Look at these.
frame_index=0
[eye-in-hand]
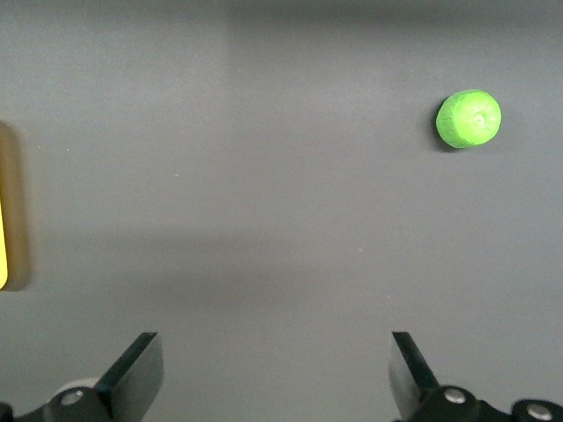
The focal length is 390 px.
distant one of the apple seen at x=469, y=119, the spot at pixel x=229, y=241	the spot at pixel x=229, y=241
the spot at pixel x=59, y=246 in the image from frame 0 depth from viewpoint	59.9cm
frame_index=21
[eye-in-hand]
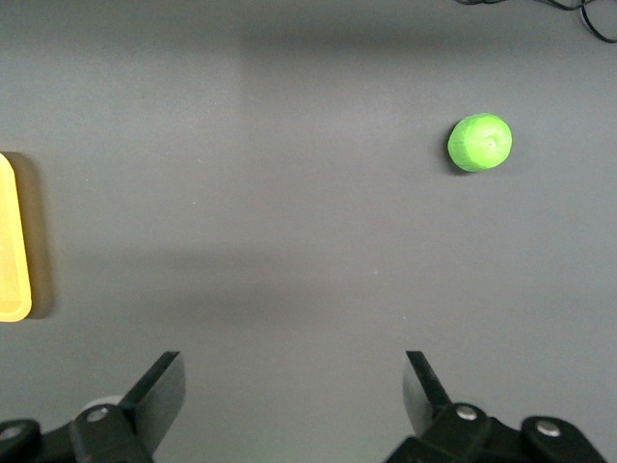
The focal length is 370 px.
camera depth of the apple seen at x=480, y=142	45.8cm
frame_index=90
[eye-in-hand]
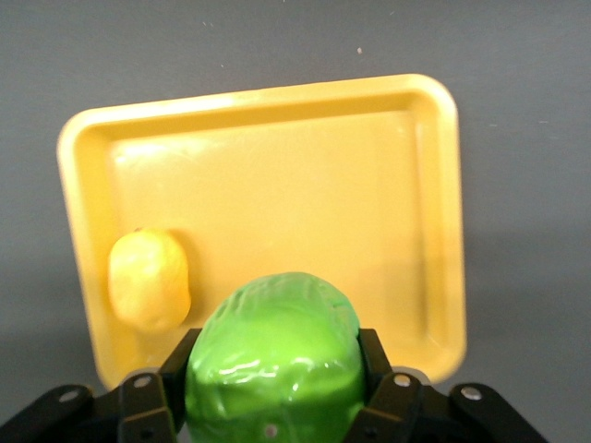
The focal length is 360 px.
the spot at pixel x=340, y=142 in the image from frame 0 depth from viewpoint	53.8cm
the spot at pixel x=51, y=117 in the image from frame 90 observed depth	31.8cm
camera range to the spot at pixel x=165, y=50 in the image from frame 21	50.6cm
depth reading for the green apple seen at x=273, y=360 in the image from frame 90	11.1cm
